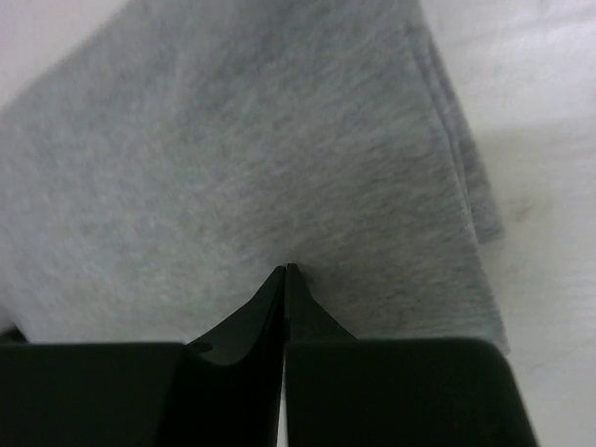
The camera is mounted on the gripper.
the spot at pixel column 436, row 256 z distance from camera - 13 cm
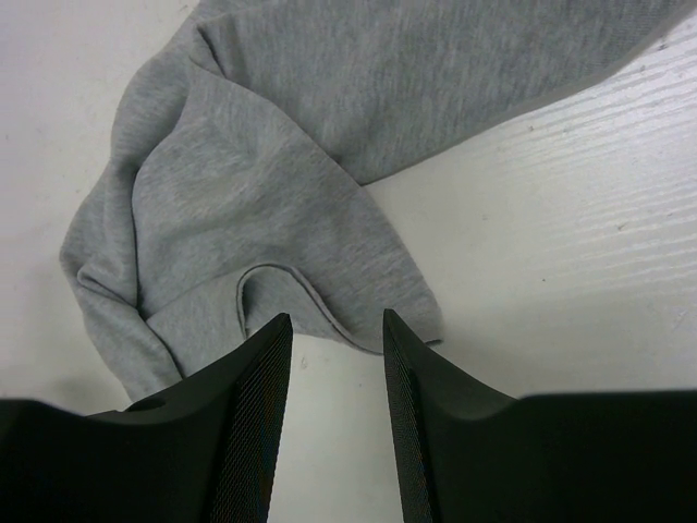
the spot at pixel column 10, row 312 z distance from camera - 38 cm
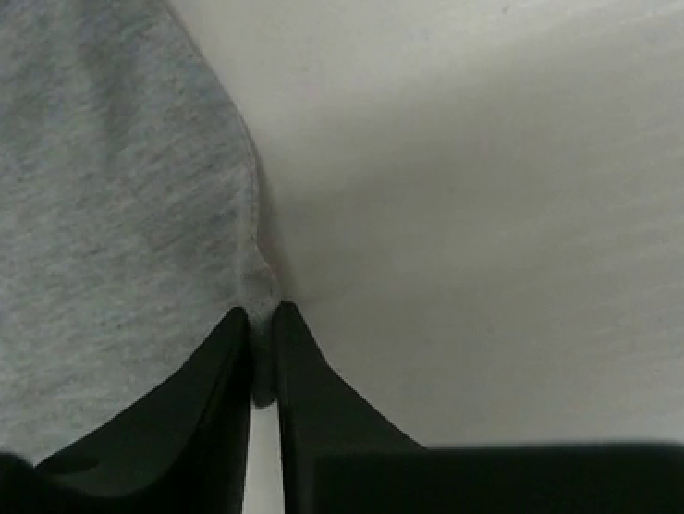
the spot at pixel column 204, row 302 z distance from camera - 15 cm
